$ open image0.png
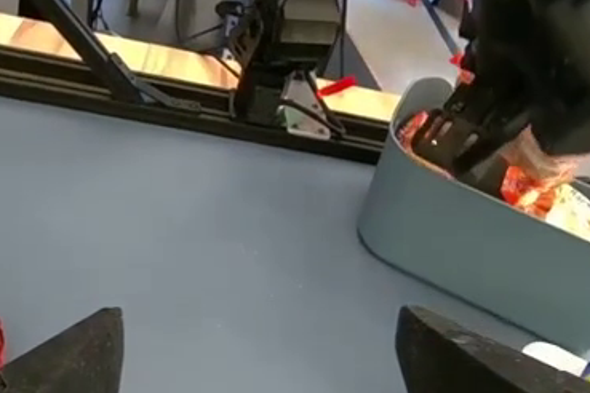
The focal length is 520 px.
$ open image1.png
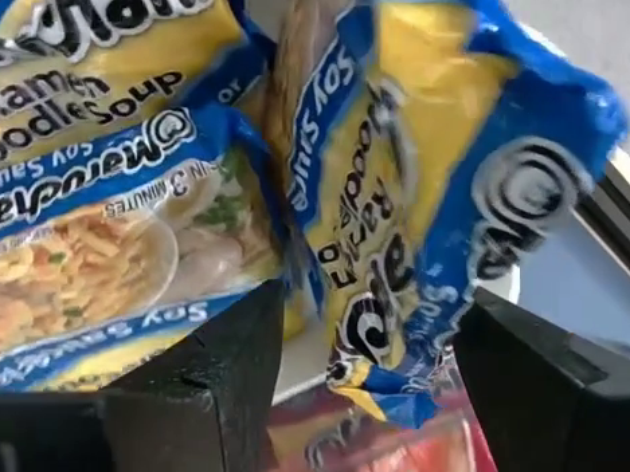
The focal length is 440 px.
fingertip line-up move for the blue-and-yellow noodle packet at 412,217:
right by 0.002 metres, up by 0.032 metres
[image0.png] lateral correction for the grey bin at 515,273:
right by 0.226 metres
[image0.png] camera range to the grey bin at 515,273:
0.423 metres
